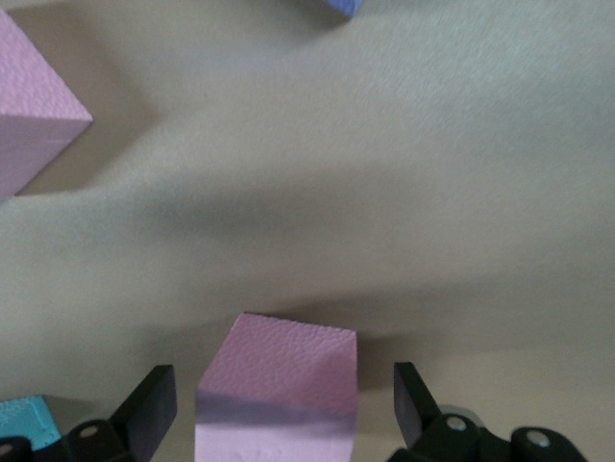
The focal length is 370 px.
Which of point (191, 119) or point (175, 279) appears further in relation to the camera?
point (175, 279)

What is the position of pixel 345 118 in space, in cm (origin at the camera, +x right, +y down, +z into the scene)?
(1.6, -4.9, 16.2)

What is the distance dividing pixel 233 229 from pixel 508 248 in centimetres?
12.8

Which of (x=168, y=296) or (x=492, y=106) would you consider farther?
(x=168, y=296)

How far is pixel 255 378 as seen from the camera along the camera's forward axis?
0.472 feet

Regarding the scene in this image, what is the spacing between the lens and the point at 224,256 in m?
0.183

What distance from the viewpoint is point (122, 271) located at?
0.191m

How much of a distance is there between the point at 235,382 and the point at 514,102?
0.159 meters

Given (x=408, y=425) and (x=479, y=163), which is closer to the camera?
(x=408, y=425)

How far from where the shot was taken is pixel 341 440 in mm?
132

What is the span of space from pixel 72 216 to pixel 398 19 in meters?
0.178

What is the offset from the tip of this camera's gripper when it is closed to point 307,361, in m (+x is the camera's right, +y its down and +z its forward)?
(0.010, -0.005, -0.005)

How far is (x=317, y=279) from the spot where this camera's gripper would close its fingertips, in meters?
0.043

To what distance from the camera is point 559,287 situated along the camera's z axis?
6.69 inches

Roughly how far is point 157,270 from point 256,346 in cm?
6.6

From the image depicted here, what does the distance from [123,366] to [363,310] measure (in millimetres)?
137

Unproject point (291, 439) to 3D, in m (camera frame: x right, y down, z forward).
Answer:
(-0.007, 0.075, 0.135)

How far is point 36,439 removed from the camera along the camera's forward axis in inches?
8.21

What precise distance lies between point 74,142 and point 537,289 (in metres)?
0.230

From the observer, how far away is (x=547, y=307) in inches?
6.81

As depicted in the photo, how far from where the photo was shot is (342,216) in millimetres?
172

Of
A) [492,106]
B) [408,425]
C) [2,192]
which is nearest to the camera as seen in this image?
[408,425]

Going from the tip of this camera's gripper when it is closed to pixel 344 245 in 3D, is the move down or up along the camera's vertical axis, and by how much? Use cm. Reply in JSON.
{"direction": "up", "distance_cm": 5.3}

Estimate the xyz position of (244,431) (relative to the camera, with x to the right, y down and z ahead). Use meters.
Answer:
(-0.024, 0.073, 0.136)

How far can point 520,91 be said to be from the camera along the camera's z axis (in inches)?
5.98

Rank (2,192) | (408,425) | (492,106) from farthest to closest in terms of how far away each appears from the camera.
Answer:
1. (2,192)
2. (492,106)
3. (408,425)

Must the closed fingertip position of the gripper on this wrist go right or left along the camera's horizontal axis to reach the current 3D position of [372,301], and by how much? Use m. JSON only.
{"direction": "right", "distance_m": 0.041}
